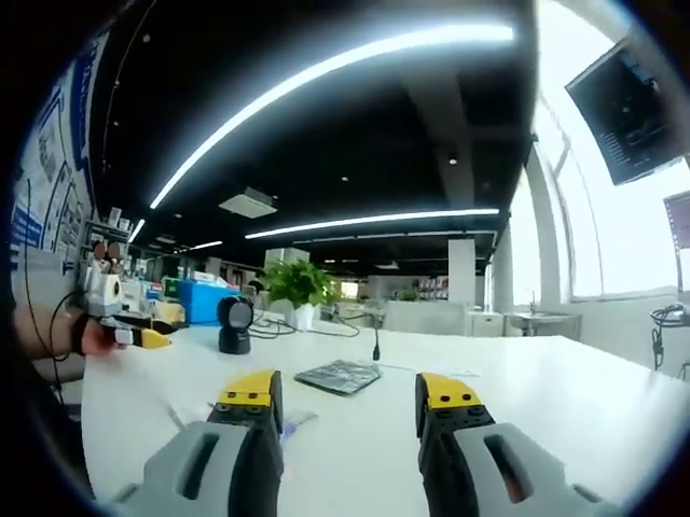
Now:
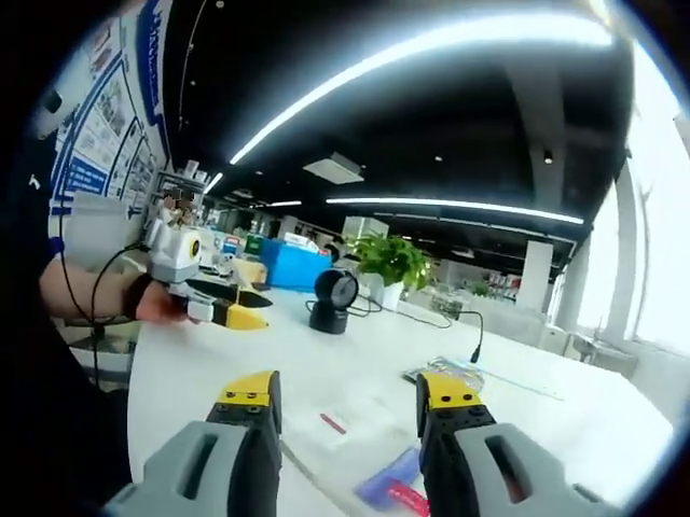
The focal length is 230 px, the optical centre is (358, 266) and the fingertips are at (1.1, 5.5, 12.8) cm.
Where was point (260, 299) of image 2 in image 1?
[170, 327]
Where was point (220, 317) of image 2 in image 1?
[137, 339]
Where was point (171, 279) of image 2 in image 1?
[102, 314]
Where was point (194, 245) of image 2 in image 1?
[115, 285]
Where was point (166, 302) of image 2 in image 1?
[100, 334]
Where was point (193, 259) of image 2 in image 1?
[116, 297]
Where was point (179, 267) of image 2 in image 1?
[107, 304]
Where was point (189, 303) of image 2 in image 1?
[115, 331]
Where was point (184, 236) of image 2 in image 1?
[108, 277]
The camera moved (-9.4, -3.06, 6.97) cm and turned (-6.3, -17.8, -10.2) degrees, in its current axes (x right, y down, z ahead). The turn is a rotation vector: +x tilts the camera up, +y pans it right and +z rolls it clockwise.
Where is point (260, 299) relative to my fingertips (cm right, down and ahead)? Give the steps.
In image 1: (170, 327)
Lens distortion: too large to triangulate
Depth by eye ≈ 30.6 cm
Right of the camera ≈ -14.1 cm
Down from the camera ≈ 4.9 cm
From the fingertips = (right, down, depth) - fingertips = (-14.1, 4.9, 30.6) - (1.1, 5.5, 12.8) = (-15.2, -0.6, 17.8) cm
If I closed now, would that point be between the fingertips? no
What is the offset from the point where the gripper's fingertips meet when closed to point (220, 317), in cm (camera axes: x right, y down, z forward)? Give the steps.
In image 1: (137, 339)
Lens distortion: too large to triangulate
Depth by eye ≈ 22.3 cm
Right of the camera ≈ -15.8 cm
Down from the camera ≈ 5.8 cm
From the fingertips = (right, down, depth) - fingertips = (-15.8, 5.8, 22.3) - (1.1, 5.5, 12.8) = (-16.9, 0.3, 9.5) cm
If I closed now, would that point be between the fingertips? no
